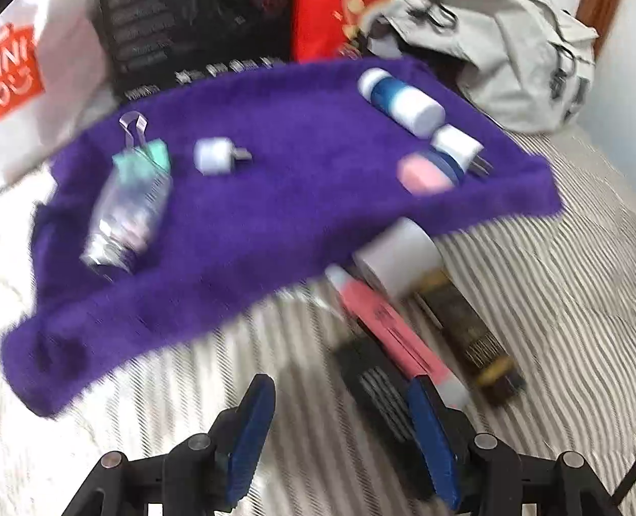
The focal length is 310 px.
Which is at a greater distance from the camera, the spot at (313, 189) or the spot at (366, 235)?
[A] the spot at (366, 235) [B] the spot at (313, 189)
B

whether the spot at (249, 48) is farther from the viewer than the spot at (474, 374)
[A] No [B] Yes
B

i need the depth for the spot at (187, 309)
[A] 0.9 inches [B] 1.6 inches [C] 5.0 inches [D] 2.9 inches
C

